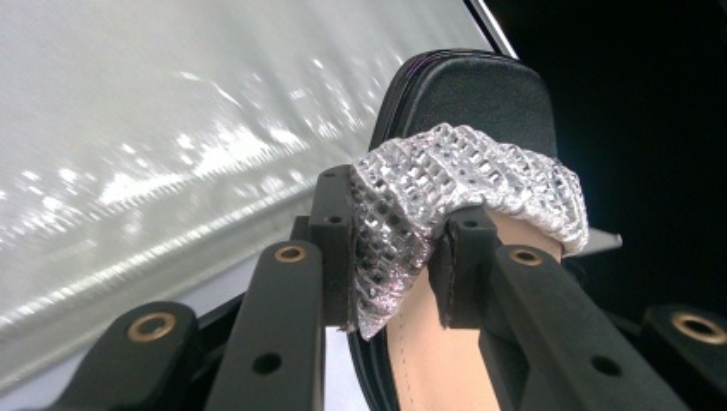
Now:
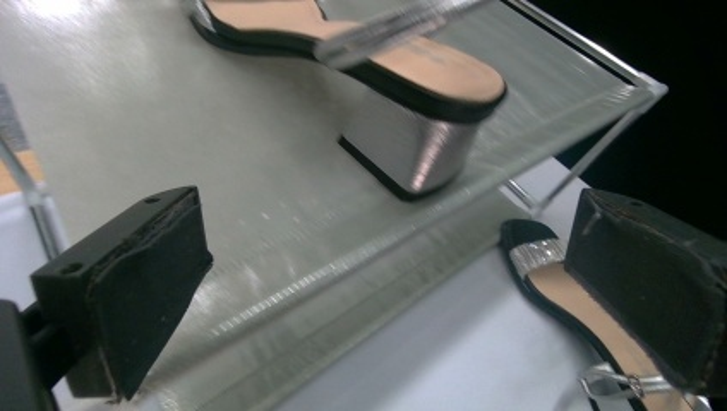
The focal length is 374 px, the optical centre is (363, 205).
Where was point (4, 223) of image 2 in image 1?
out of view
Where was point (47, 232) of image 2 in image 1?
out of view
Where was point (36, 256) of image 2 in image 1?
out of view
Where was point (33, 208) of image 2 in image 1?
out of view
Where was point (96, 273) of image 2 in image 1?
on the gripper
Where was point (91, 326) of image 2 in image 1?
on the gripper
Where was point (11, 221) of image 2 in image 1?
out of view
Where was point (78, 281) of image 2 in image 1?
on the gripper
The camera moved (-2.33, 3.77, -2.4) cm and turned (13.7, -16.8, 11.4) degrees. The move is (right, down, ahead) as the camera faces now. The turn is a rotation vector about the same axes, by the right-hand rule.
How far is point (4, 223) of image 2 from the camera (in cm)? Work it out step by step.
In image 1: out of view, so can't triangulate
Depth ≈ 29.4 cm
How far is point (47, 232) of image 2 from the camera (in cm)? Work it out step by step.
In image 1: out of view, so can't triangulate
Depth ≈ 29.9 cm
